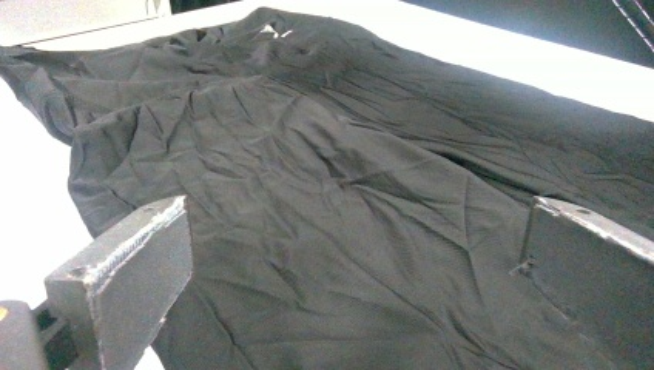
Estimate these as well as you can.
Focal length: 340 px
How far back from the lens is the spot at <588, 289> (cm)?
6.7 cm.
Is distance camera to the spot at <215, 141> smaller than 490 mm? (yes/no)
Yes.
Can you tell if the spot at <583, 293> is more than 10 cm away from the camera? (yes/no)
No.
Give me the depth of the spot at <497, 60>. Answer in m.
0.397 m.
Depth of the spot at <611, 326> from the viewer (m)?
0.064 m.
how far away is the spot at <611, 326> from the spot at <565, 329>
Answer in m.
0.113 m.
